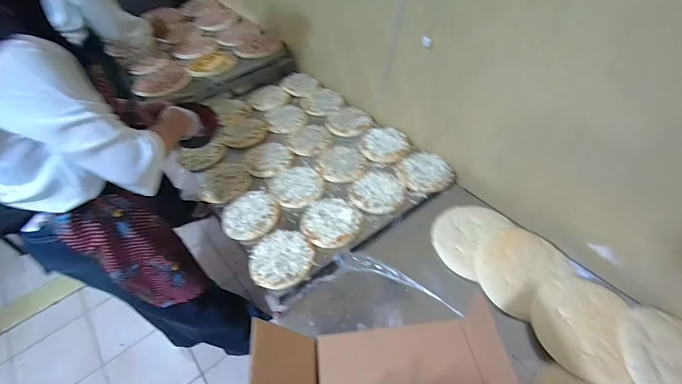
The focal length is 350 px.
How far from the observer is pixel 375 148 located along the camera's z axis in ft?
3.555

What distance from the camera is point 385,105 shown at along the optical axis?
1108 mm

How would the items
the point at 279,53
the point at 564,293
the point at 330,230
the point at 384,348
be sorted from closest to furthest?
the point at 384,348 → the point at 564,293 → the point at 330,230 → the point at 279,53

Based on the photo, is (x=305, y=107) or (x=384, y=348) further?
(x=305, y=107)

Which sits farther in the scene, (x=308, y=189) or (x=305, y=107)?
(x=305, y=107)

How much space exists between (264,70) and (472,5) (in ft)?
3.182

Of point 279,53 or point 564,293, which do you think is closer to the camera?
point 564,293

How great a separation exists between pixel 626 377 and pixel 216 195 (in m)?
0.976

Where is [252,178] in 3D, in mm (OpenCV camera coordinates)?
(-261, -40, 1034)

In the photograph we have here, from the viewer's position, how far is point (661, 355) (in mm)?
597

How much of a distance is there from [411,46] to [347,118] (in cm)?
35.1

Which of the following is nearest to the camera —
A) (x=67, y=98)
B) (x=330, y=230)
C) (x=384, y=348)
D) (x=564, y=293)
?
(x=384, y=348)

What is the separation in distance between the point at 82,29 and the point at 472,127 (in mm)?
1312

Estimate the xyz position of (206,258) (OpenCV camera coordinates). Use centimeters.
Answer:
(-64.8, 32.1, 168.4)

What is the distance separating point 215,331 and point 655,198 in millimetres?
1243

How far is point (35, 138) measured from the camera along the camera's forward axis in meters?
0.589

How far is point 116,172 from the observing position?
66.3 centimetres

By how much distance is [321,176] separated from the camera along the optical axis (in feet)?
3.320

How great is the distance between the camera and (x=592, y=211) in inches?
29.10

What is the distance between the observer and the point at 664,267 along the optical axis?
26.54 inches

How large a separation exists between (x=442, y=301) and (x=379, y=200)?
0.974 feet

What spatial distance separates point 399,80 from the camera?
1013mm

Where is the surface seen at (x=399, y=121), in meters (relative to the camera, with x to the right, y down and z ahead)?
(0.183, -0.221, 1.101)
